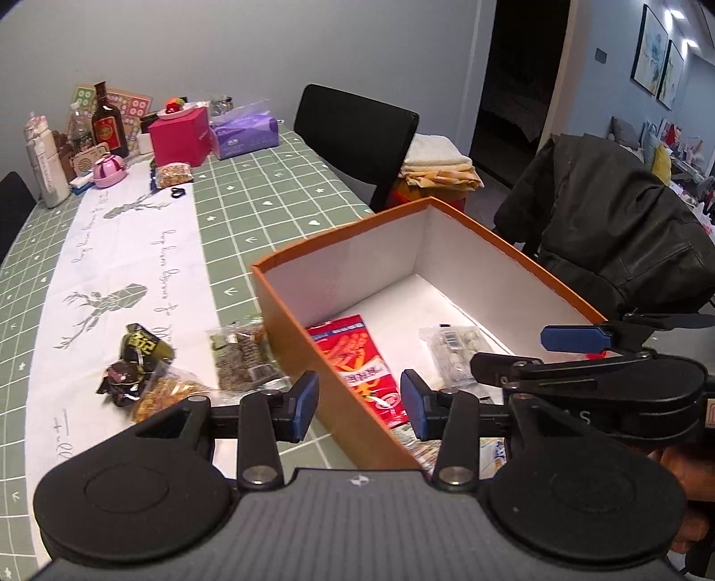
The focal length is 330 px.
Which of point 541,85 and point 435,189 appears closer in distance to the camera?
point 435,189

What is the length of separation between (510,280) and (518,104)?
9.807 ft

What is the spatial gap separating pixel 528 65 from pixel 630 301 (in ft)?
7.82

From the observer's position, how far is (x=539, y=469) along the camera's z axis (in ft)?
0.18

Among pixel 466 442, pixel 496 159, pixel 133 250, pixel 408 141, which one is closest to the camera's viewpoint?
pixel 466 442

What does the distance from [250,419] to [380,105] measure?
72.3cm

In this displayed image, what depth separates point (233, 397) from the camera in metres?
0.30

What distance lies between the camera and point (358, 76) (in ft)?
3.15

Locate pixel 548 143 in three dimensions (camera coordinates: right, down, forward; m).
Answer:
(0.450, -0.367, 0.633)

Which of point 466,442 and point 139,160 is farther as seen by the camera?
point 139,160

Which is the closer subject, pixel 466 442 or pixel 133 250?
pixel 466 442

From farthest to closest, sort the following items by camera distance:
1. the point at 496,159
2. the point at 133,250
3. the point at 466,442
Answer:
the point at 496,159, the point at 133,250, the point at 466,442

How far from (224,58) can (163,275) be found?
75.3cm

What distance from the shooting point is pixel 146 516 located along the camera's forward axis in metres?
0.04

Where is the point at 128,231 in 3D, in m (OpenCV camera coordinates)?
(-0.408, -0.119, 0.481)

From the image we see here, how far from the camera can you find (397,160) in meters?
0.63

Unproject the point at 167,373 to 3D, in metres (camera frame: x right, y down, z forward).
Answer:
(-0.189, 0.074, 0.284)

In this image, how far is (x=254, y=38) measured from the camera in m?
0.72

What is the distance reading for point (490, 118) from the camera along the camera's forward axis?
2.86 m

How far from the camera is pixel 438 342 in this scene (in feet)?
1.13

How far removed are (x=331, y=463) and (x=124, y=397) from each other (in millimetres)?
209

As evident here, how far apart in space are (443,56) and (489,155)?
186.9 centimetres

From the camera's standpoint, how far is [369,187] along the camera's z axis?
32.57 inches
